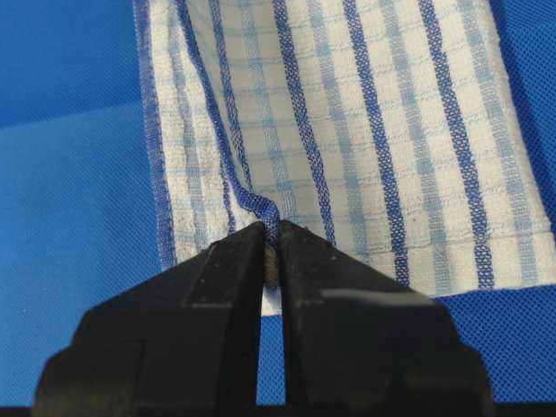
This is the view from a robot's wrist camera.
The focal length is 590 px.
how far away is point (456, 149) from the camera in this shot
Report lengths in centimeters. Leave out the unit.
21
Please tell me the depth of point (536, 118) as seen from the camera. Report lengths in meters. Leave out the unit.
0.20
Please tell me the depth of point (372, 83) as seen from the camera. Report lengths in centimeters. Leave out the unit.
22
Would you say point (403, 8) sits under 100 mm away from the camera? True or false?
false
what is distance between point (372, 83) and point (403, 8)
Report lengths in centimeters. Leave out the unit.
3
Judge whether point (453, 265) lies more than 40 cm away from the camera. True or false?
false
